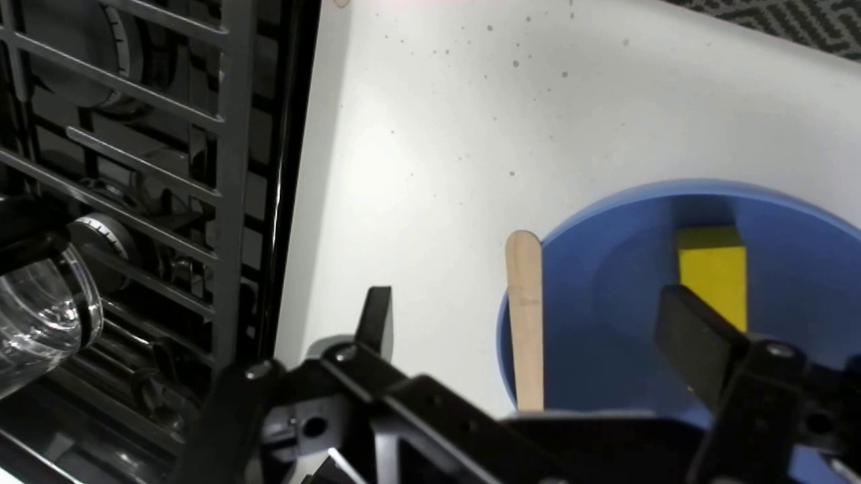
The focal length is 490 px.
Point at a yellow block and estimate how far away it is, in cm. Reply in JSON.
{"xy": [716, 279], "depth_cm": 23.6}
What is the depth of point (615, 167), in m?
0.261
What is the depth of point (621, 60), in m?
0.241
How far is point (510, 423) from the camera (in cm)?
9.3
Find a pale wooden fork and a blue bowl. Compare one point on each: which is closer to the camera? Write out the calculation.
Pale wooden fork: pixel (523, 262), depth: about 22.3 cm
Blue bowl: pixel (605, 296), depth: about 28.9 cm
Compare the depths: 22.3 < 28.9
Closer to the camera: pale wooden fork
